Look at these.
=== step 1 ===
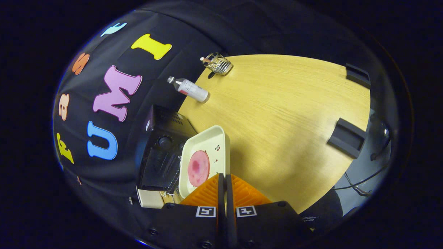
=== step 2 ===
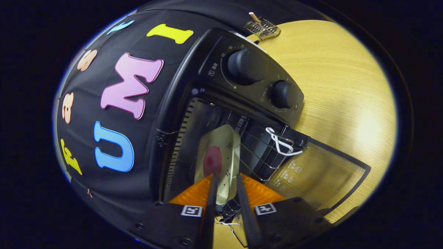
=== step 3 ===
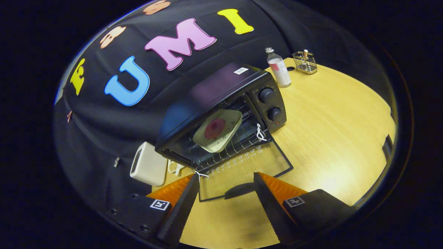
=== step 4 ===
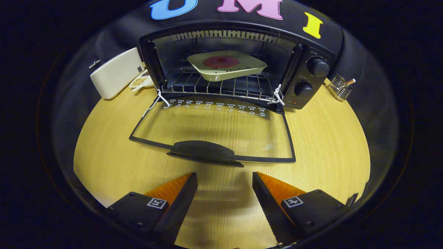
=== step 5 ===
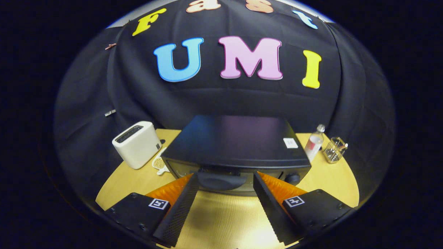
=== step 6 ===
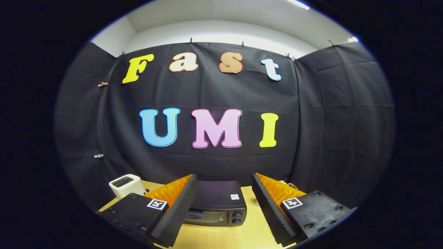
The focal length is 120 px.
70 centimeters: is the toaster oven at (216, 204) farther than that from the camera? no
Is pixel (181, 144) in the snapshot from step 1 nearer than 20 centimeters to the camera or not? no
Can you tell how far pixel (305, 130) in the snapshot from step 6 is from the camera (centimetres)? 92.1
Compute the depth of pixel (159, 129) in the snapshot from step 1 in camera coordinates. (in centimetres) 27.9
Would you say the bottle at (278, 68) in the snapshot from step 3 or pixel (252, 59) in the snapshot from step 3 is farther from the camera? pixel (252, 59) in the snapshot from step 3
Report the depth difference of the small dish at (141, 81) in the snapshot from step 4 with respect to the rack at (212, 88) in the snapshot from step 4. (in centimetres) 8.5
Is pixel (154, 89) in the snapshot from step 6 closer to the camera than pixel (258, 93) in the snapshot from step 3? no
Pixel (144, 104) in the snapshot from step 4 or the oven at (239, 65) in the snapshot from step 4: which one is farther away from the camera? pixel (144, 104) in the snapshot from step 4
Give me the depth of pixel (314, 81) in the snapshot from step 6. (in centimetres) 83.1
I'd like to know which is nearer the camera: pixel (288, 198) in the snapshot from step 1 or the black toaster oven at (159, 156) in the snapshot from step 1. pixel (288, 198) in the snapshot from step 1
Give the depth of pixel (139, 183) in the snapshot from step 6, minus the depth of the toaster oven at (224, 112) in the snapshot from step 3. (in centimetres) 8.1
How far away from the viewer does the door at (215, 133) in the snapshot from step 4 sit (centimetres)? 22.2
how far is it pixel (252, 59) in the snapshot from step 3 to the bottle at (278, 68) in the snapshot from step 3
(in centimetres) 38.1
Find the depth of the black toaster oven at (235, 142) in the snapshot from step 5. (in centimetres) 27.1
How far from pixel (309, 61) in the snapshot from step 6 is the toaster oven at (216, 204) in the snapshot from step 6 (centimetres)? 156.9
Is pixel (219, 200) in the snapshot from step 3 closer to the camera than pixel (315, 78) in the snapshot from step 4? no
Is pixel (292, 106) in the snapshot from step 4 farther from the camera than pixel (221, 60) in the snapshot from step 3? no
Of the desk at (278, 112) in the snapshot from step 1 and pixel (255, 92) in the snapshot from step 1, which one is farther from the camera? pixel (255, 92) in the snapshot from step 1
